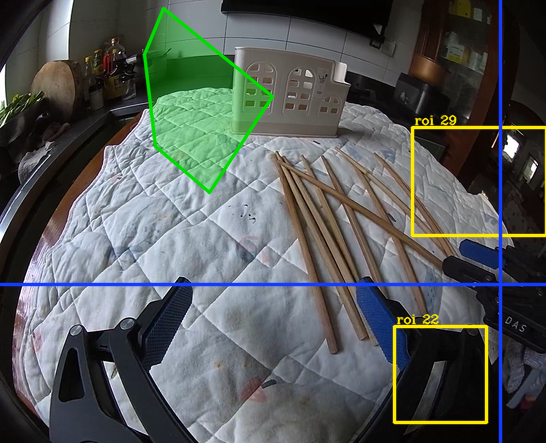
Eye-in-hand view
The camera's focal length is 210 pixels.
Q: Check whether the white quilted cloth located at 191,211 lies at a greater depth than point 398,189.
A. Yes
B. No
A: B. No
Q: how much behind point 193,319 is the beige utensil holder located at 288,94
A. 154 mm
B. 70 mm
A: A. 154 mm
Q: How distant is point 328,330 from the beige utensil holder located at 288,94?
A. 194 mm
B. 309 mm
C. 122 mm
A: B. 309 mm
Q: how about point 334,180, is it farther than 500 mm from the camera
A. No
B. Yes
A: A. No
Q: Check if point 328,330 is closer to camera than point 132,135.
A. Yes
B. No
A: A. Yes
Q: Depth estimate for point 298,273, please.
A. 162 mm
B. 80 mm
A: A. 162 mm
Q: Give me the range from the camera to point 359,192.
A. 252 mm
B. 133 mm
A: A. 252 mm
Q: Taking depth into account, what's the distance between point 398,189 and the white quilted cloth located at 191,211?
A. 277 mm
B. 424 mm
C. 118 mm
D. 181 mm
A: A. 277 mm
